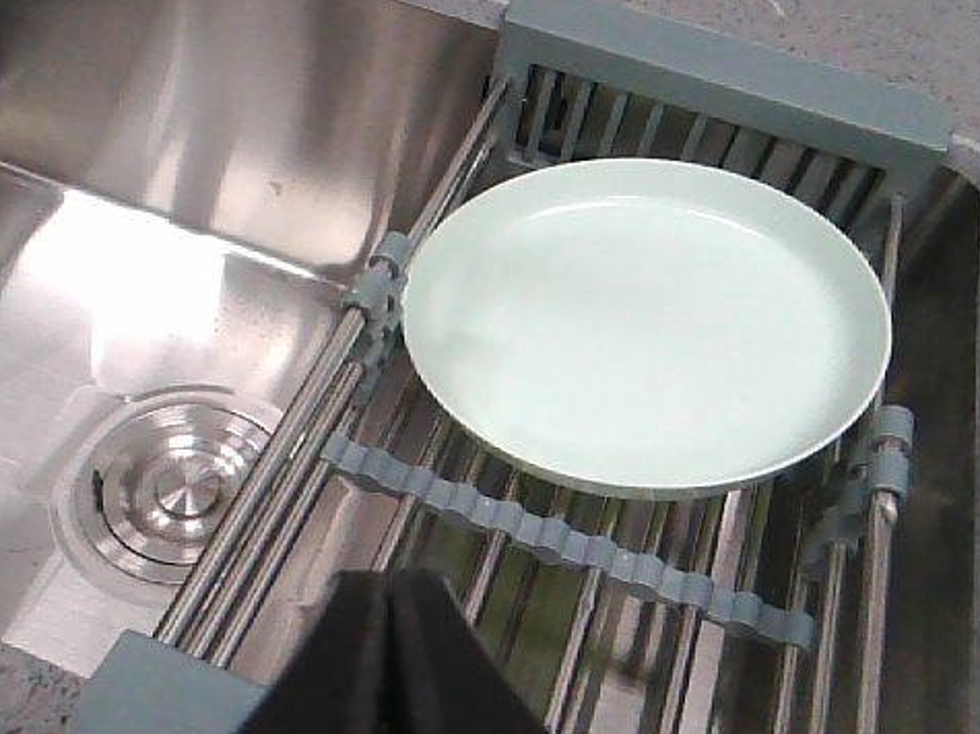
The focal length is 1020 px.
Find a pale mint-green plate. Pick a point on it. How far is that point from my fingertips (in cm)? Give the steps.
Where the fingertips would meet: at (391, 648), depth ≈ 12.0 cm
Pale mint-green plate: at (646, 322), depth ≈ 41.1 cm
Forward = object depth − fingertip depth = 41.1 − 12.0 = 29.1 cm
Right of the fingertips ≈ 10.3 cm
Down from the fingertips ≈ -5.8 cm
Distance = √(forward² + right² + down²) = √(29.1² + 10.3² + (-5.8)²) = 31.4 cm
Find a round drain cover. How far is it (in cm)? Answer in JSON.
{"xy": [164, 487], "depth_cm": 52.4}
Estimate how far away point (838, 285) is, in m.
0.40
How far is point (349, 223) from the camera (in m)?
0.58
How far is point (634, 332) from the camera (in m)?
0.41
